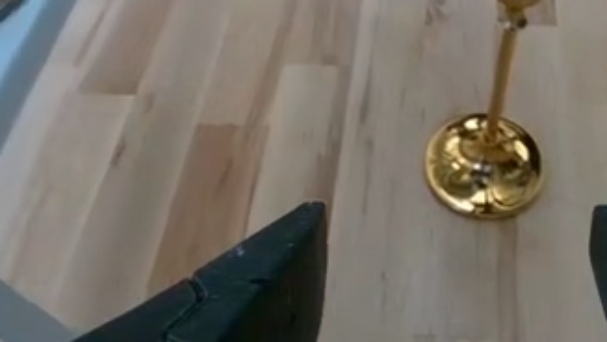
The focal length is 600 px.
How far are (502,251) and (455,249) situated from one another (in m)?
0.024

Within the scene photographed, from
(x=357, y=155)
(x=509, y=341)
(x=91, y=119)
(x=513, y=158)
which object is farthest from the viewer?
(x=91, y=119)

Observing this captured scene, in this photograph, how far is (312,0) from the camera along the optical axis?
1.368 ft

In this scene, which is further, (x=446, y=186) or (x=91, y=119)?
(x=91, y=119)

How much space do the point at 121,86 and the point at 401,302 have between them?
8.81 inches

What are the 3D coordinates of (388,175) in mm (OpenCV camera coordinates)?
(49, 3, 336)

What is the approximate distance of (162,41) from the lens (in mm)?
415

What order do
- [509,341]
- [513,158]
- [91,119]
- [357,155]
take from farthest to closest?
[91,119] > [357,155] > [513,158] > [509,341]

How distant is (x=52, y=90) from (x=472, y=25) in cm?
27.2

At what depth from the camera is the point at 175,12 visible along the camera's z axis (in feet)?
1.406

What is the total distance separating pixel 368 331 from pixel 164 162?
0.506 ft

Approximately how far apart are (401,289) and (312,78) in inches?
5.82

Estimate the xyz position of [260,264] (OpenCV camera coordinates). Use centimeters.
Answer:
(-0.5, 1.2, 8.2)

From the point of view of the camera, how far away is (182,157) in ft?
1.190

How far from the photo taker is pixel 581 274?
0.289m

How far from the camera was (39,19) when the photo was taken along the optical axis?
0.700 ft

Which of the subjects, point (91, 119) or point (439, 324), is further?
point (91, 119)

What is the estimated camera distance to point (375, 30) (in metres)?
0.394

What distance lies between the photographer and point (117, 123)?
1.257 feet

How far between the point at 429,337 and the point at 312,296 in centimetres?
20.8

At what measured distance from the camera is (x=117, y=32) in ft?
1.392

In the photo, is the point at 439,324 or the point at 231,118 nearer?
the point at 439,324

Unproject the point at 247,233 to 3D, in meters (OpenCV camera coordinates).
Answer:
(-0.028, 0.033, 0.331)
